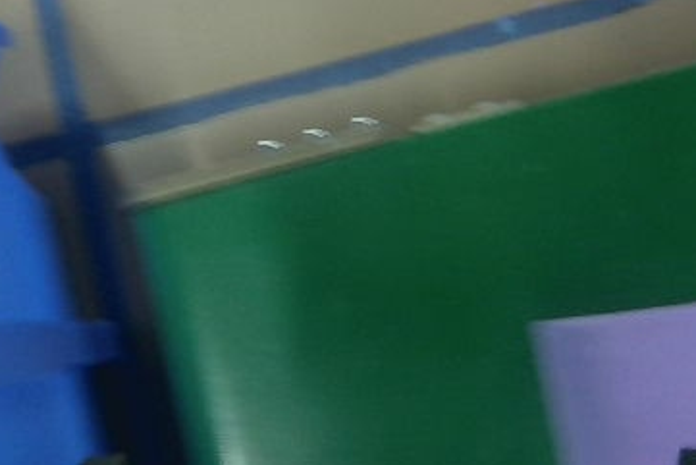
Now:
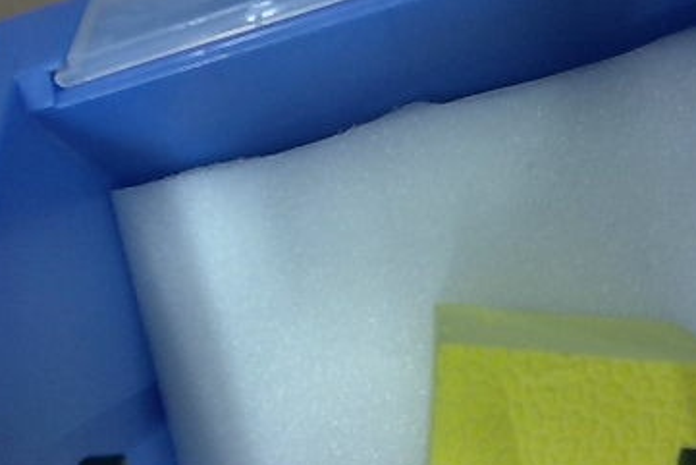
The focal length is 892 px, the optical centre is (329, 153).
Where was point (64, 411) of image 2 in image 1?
out of view
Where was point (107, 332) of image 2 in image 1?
out of view
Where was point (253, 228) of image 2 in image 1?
out of view
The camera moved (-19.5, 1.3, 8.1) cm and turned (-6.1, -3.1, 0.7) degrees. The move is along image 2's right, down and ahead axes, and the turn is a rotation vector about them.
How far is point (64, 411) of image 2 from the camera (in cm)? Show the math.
Same point in image 1: out of view, so can't triangulate
Depth by eye: about 19.1 cm
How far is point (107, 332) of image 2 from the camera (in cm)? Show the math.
Same point in image 1: out of view, so can't triangulate
Depth by eye: about 21.9 cm
